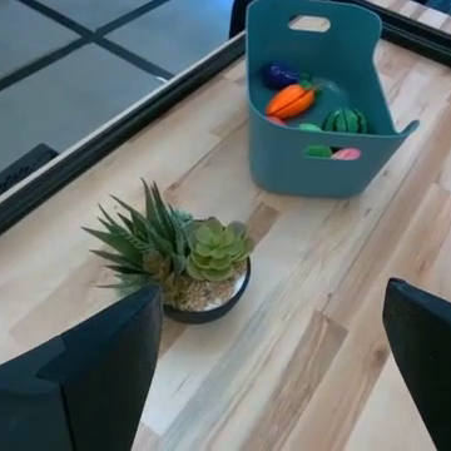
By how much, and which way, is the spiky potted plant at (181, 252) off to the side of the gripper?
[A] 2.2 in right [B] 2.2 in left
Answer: [B] 2.2 in left
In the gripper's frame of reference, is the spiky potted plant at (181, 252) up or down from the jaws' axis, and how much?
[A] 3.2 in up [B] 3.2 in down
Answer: [B] 3.2 in down
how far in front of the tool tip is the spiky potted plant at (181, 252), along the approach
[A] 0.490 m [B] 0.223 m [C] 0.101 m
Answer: [B] 0.223 m
